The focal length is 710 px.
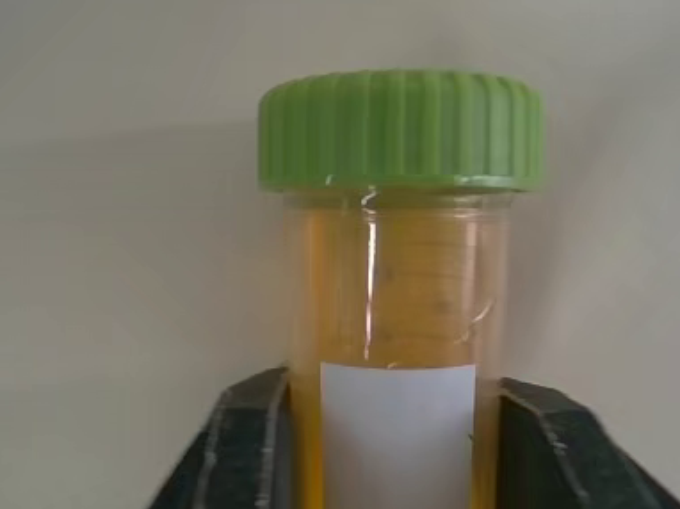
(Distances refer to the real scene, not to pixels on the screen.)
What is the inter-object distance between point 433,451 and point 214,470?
27mm

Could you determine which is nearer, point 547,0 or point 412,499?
point 412,499

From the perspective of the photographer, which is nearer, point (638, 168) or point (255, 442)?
point (255, 442)

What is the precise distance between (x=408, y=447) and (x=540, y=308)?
4.2 cm

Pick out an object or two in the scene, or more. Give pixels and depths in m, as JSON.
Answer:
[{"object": "ribbed green screw cap", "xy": [399, 134], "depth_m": 0.076}]

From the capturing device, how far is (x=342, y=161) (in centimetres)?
7.8

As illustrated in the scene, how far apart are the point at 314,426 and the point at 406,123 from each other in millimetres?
38

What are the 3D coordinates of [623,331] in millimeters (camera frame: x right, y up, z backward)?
(46, -13, -115)

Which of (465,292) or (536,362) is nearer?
(465,292)

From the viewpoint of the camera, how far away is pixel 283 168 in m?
0.08

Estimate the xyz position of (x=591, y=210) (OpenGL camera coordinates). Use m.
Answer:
(0.040, 0.007, -0.115)

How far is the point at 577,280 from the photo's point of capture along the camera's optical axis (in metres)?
0.11

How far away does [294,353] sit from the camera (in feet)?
0.29

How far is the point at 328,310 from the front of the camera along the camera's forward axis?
0.278 ft

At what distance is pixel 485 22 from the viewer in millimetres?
115

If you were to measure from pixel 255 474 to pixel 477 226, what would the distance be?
0.04m

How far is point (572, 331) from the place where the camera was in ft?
0.38

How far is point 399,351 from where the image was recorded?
0.08m
